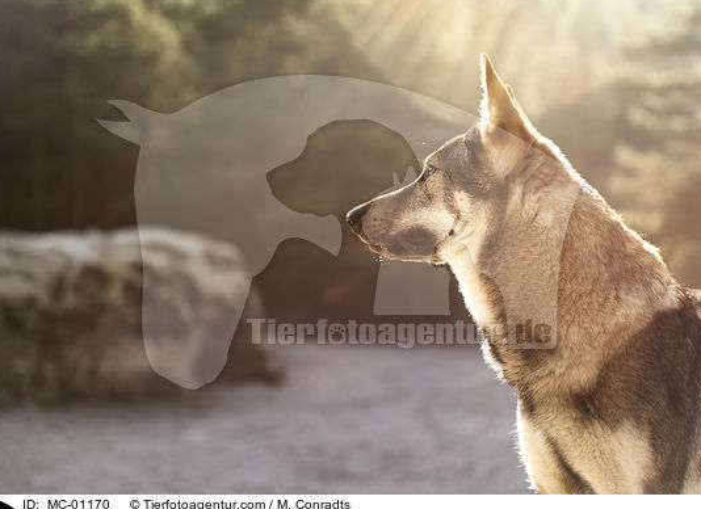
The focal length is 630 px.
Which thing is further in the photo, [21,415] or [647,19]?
[21,415]

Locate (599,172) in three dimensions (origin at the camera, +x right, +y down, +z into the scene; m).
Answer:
(1.27, -0.42, 3.24)

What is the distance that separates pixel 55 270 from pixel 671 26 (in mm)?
3754

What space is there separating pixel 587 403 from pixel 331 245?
10.2 ft

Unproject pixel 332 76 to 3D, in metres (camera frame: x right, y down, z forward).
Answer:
(-0.10, -1.00, 3.57)

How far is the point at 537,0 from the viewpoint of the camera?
119 inches

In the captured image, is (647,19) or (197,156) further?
(197,156)

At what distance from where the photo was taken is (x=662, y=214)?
2.96 metres

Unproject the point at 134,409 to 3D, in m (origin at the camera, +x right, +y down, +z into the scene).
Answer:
(-1.36, 0.98, 3.97)

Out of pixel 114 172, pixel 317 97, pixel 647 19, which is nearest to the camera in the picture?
pixel 647 19

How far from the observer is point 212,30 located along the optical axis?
3.94 metres

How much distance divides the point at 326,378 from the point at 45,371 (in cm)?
180

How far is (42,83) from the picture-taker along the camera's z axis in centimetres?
411

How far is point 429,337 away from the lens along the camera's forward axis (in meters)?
3.02

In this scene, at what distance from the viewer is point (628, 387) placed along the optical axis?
4.99 ft

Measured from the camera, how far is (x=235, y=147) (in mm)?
4368

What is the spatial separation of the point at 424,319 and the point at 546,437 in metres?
1.32

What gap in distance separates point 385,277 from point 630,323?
196 cm

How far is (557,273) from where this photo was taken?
1.59 m

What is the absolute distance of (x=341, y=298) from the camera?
159 inches

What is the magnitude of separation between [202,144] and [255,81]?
63cm

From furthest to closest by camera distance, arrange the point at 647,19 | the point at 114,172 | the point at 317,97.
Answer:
the point at 114,172 > the point at 317,97 > the point at 647,19
